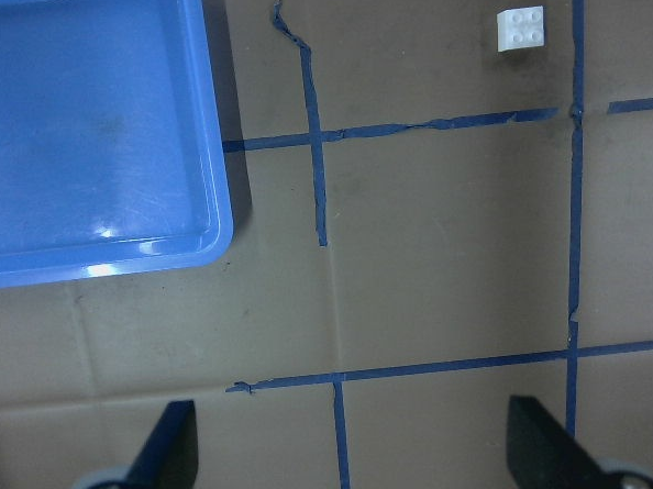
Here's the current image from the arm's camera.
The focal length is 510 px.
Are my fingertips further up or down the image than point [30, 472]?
The fingertips are further up in the image.

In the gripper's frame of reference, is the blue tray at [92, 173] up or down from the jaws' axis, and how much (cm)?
Move 7.1 centimeters up.

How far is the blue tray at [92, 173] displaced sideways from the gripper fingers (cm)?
Something like 21.2 centimeters left.

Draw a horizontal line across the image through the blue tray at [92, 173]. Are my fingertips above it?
No.

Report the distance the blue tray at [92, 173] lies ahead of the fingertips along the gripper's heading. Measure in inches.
Roughly 12.4 inches.

